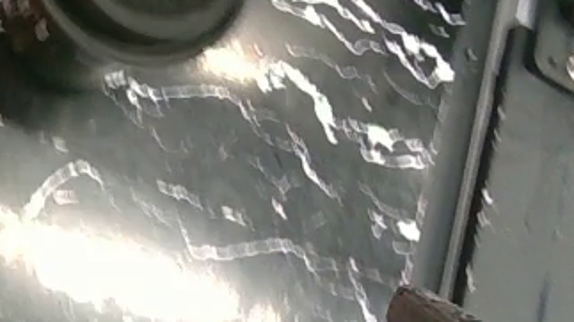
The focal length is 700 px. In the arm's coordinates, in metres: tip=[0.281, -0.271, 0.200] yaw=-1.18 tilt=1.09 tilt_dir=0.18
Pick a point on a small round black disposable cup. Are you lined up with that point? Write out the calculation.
Small round black disposable cup: pixel (91, 4)
Going straight down, the gripper lands at: (44, 318)
Offset right in the image ≈ -0.010 m (as if seen from straight overhead; perspective puts the point's pixel right of the landing spot)
Offset up in the image ≈ 0.098 m
Image right, in the arm's axes = (cos(yaw), sin(yaw)) = (cos(-1.18), sin(-1.18)) = (0.381, -0.925)
Image up, in the arm's axes = (-sin(yaw), cos(yaw)) = (0.925, 0.381)
Move = offset right * image right + offset up * image up = -0.010 * (0.381, -0.925) + 0.098 * (0.925, 0.381) = (0.087, 0.047) m
Goal = tip + move = (0.281, -0.271) + (0.087, 0.047) = (0.368, -0.224) m
Distance to move = sqrt(0.087^2 + 0.047^2) = 0.099 m
Lined up (within 0.02 m)? 0.099 >= 0.02, so no
